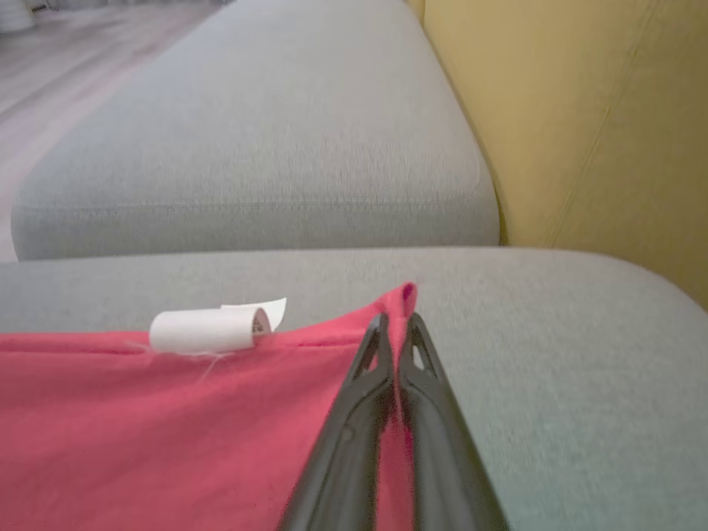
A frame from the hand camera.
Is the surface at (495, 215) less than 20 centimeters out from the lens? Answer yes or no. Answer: No.
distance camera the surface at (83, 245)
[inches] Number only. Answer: 15.6
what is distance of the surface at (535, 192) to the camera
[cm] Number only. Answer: 37.1
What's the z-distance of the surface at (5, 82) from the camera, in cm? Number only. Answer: 174.7
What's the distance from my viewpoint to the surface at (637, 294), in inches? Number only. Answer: 9.4
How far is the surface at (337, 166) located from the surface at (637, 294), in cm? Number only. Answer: 29.6
